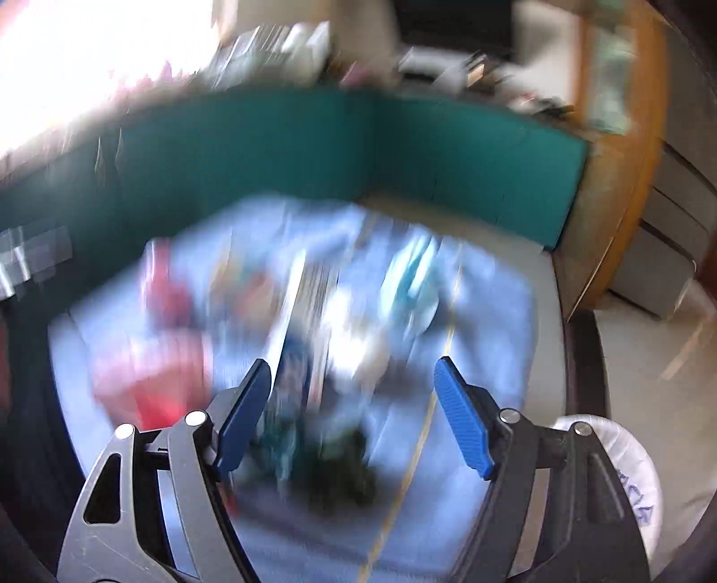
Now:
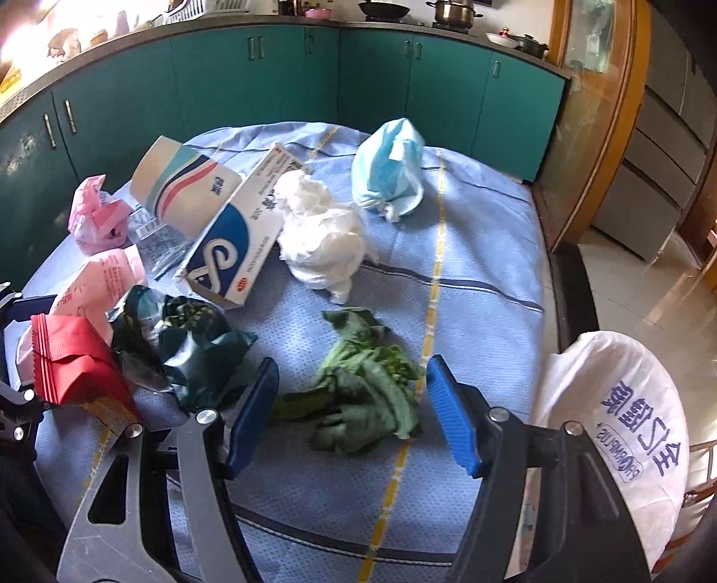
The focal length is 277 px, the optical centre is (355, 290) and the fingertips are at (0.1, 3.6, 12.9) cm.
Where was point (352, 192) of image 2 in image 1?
[382, 310]
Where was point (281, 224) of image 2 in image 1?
[328, 342]
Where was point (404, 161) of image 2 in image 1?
[423, 287]
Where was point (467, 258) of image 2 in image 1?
[466, 362]
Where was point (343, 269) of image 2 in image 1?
[369, 386]
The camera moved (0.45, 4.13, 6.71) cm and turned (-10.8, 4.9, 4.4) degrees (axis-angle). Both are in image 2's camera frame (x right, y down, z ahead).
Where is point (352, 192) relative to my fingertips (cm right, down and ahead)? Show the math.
Same point in image 1: (382, 310)
Lens distortion: too large to triangulate
Depth by eye ≈ 22.7 cm
Right of the camera ≈ -0.2 cm
Down from the camera ≈ -8.4 cm
Offset = (right, down, depth) - fingertips = (-0.2, -8.4, 22.7) - (0.1, 3.6, 12.9) = (-0.3, -12.0, 9.8) cm
Between the fingers? no
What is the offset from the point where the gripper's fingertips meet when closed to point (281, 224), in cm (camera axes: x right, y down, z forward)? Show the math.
Same point in image 1: (328, 342)
Lens distortion: small
Without the rotation = (328, 342) rotated by (10.8, -4.9, -4.4) degrees = (307, 292)
Disparity in y = 292 - 224 = 68 px
Pixels from centre = 292 - 290 = 2 px
Depth = (focal length × move down - pixels from centre × move ahead) / disparity = (277 × 4.13 - 2 × 6.71) / 68 = (1144.01 - 13.42) / 68 = 1130.59 / 68 = 16.6 cm
Right of the camera ≈ -4.6 cm
Down from the camera ≈ -4.2 cm
Offset = (right, down, depth) - fingertips = (-4.6, -4.2, 16.6) - (0.1, 3.6, 12.9) = (-4.7, -7.8, 3.7) cm
Between the fingers? no
